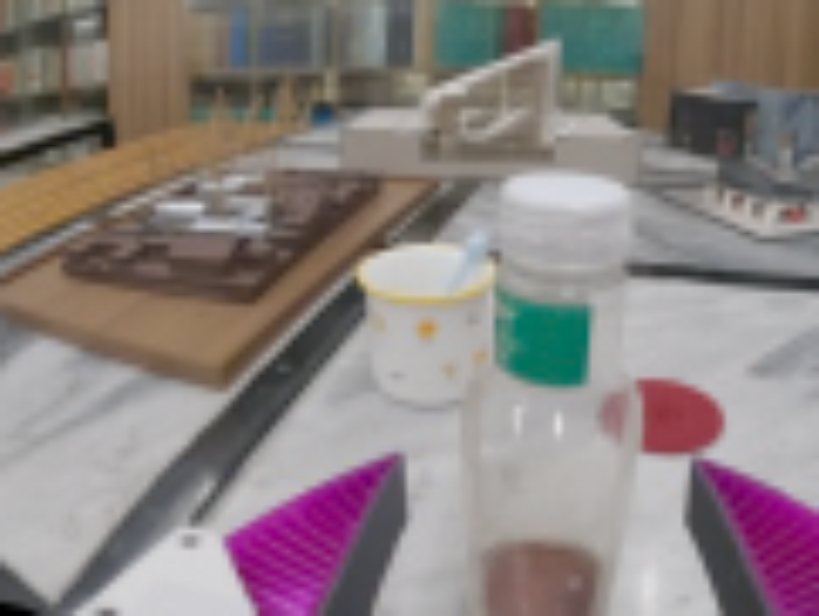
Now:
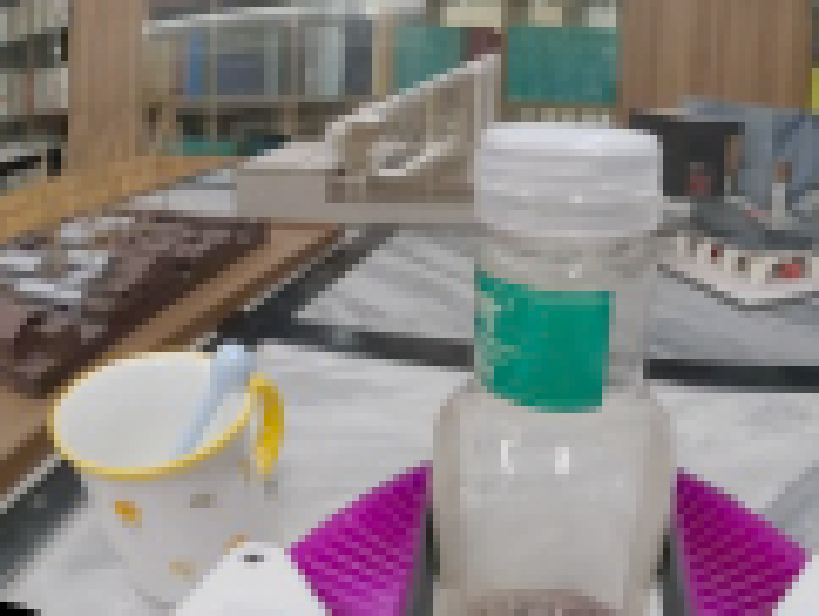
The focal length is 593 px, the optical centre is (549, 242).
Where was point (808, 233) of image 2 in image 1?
[810, 187]
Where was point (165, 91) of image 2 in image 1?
[208, 63]
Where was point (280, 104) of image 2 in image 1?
[324, 75]
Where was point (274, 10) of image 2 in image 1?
out of view
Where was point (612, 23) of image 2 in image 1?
[637, 1]
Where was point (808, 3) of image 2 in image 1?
out of view
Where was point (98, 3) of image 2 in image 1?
out of view
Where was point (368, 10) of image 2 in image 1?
out of view
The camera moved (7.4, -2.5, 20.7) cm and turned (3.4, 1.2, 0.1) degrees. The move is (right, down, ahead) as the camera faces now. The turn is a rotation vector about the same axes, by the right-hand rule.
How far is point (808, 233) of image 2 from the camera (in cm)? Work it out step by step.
In image 1: (810, 187)
Lens distortion: too large to triangulate
Depth ≈ 70.1 cm
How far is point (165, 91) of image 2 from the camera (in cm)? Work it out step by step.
In image 1: (208, 63)
Lens distortion: too large to triangulate
Depth ≈ 240.4 cm
